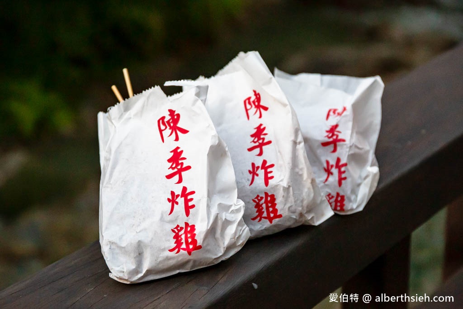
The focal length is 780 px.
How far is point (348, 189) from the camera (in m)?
0.816
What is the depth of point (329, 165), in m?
0.821
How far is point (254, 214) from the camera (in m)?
0.772
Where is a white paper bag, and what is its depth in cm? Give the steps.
Location: (165, 188)
Edges: (153, 88), (174, 273)
Size in pixels = sqrt((174 - 153)^2 + (273 - 88)^2) = 186 px
True size: about 17.5 cm
Depth = focal length * true size / size in pixels = 780 * 17.5 / 186 = 73.4 cm
